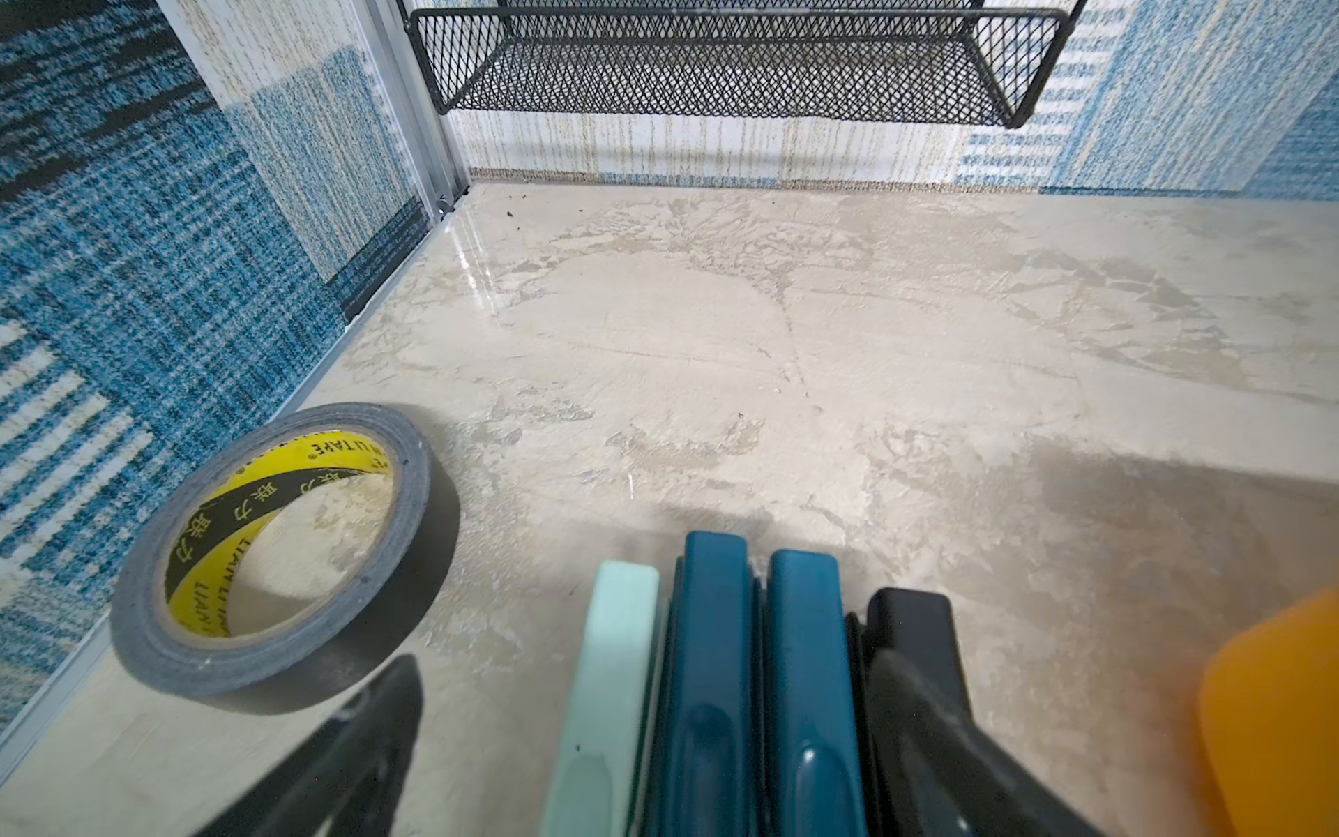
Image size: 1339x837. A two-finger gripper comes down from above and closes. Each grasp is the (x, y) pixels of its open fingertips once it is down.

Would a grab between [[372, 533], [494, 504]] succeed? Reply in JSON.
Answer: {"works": true}

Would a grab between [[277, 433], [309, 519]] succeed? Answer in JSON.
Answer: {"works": true}

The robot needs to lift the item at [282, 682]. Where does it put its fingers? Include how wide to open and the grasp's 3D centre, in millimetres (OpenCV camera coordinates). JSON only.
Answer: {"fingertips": [[368, 500], [441, 428]], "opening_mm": 42, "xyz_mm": [-113, 23, 213]}

